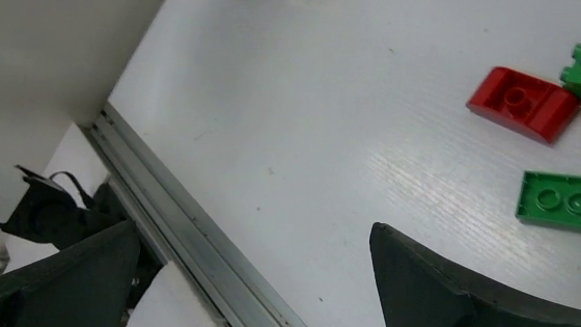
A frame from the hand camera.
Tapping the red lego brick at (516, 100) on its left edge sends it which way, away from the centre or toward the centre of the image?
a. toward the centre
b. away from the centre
b.
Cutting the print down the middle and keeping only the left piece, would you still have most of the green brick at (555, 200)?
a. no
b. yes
a.
